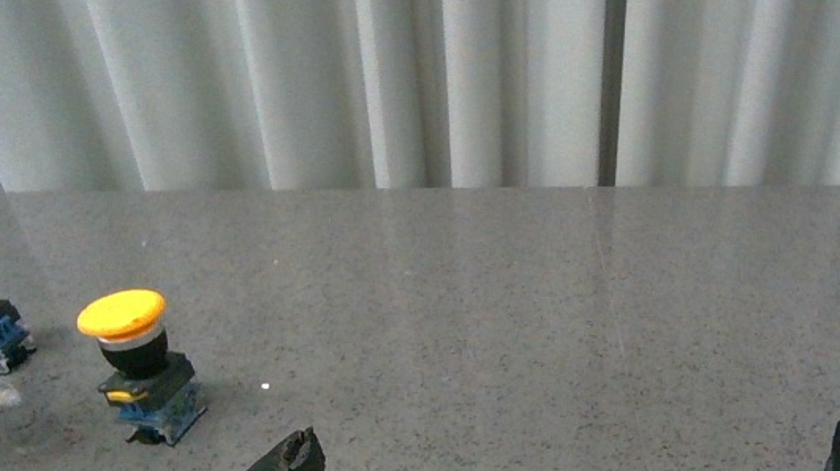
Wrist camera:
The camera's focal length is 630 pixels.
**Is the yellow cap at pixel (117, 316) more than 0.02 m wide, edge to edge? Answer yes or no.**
yes

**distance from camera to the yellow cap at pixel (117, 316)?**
0.300 m

